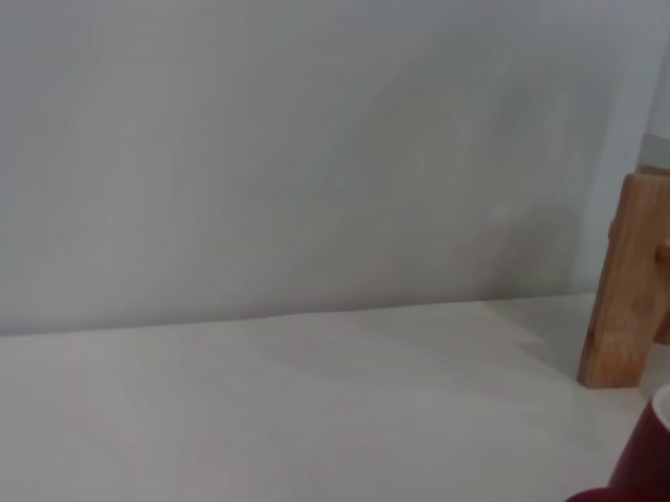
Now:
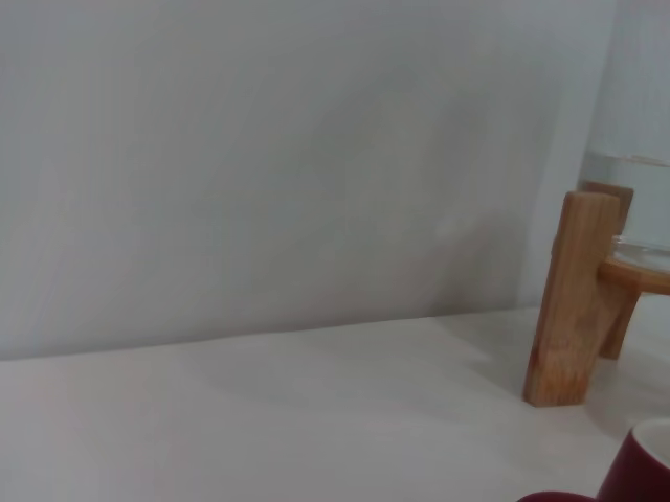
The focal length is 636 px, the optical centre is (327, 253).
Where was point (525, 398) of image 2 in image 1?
[579, 380]
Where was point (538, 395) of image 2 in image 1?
[593, 377]
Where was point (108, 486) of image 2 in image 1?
[183, 445]
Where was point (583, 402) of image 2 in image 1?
[638, 385]
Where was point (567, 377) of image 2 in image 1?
[623, 359]
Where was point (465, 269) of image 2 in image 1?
[517, 254]
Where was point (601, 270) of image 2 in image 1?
[659, 253]
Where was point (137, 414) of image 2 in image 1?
[206, 382]
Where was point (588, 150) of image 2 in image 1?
[648, 133]
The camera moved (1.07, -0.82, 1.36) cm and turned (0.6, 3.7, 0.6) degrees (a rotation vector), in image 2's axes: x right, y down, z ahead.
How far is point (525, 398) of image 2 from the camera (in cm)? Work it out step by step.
Same point in image 1: (579, 380)
Lens distortion: small
Corrected for the turn = (579, 380) rotated by (-0.6, -3.7, -0.6) degrees = (534, 382)
Disparity in y = 382 − 398 = -16 px
Pixels from centre = 382 − 253 = 129 px
Depth = (focal length × move down − pixels from centre × move ahead) ÷ disparity = (636 × (-0.82) − 129 × 1.36) ÷ (-16) = (-521.52 − 175.44) ÷ (-16) = -696.96 ÷ (-16) = 43.6 cm
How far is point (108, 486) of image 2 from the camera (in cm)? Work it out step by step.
Same point in image 1: (183, 445)
Lens distortion: small
Corrected for the turn = (183, 445) rotated by (-0.6, -3.7, -0.6) degrees = (141, 457)
Disparity in x = 141 − 108 = 33 px
Pixels from centre = 141 − 327 = -186 px
Depth = (focal length × move right − pixels from centre × move ahead) ÷ disparity = (636 × 1.07 − (-186) × 1.36) ÷ 33 = (680.52 − (-252.96)) ÷ 33 = 933.48 ÷ 33 = 28.3 cm
